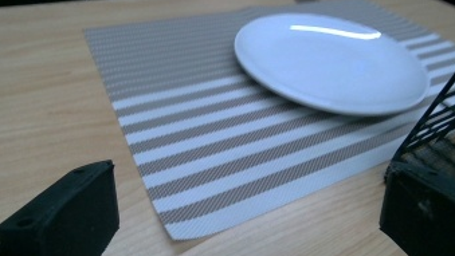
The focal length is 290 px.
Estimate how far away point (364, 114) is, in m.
0.24
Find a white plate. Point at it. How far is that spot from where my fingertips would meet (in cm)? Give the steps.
Where the fingertips would meet: at (244, 176), depth: about 11.4 cm
White plate: at (334, 66), depth: about 31.6 cm
Forward = object depth - fingertip depth = 31.6 - 11.4 = 20.2 cm
Right of the fingertips: about 11.6 cm
Down from the fingertips: about -10.7 cm
Distance = sqrt(forward^2 + right^2 + down^2) = sqrt(20.2^2 + 11.6^2 + (-10.7)^2) = 25.6 cm
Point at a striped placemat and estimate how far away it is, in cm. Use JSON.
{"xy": [236, 150], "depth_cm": 22.4}
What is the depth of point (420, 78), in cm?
29.3
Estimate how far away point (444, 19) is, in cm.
46.2
